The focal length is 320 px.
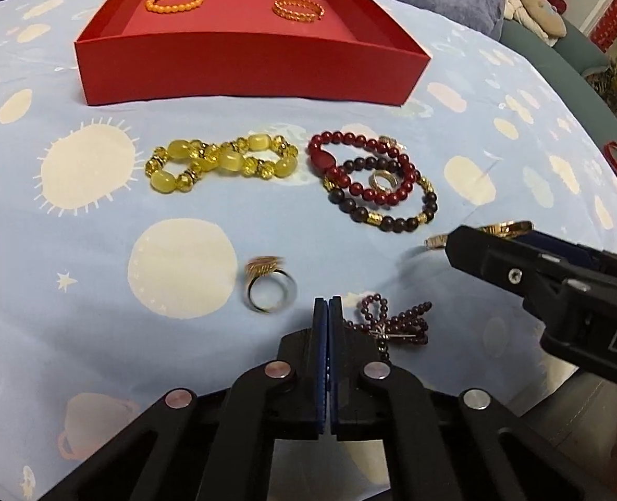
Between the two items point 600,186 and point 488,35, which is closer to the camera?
point 600,186

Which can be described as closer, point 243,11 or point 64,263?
point 64,263

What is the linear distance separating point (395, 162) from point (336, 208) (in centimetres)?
5.8

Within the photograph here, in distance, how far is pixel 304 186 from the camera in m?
0.173

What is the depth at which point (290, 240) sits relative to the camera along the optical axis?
15.5 centimetres

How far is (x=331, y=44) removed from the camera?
0.169m

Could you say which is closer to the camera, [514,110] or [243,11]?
[243,11]

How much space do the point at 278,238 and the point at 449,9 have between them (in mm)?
1163

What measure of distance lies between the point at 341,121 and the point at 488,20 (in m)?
1.234

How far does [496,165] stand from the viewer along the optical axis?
0.776ft

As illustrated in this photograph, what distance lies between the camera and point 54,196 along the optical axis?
12.9 cm

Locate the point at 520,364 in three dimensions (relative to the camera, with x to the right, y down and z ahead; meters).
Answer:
(0.123, 0.071, 0.152)

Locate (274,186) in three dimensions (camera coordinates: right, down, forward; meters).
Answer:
(-0.018, -0.034, 0.168)

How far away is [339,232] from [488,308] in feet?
0.323

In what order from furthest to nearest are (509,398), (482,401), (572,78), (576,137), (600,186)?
(572,78) → (576,137) → (600,186) → (509,398) → (482,401)

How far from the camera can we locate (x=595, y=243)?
23.8 centimetres

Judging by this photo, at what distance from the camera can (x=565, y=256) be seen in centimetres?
12.6

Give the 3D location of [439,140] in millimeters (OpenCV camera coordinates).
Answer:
(104, -87, 229)

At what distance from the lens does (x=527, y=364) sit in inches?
6.00

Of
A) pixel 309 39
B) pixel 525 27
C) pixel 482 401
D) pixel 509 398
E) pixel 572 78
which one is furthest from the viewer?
pixel 525 27

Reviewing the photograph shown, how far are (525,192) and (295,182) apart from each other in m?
0.206

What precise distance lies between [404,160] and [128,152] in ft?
0.543

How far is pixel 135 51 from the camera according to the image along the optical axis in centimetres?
13.8
